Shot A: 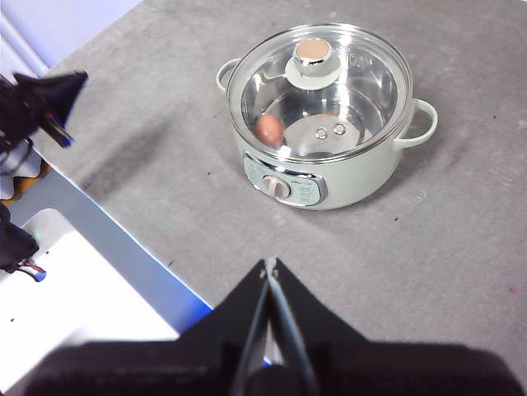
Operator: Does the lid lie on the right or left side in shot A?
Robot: Right.
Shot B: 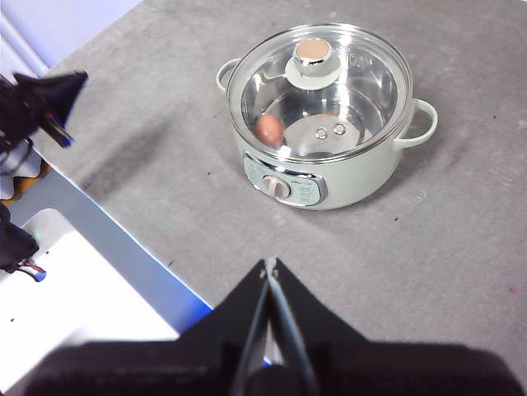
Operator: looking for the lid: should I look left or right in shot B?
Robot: Right.
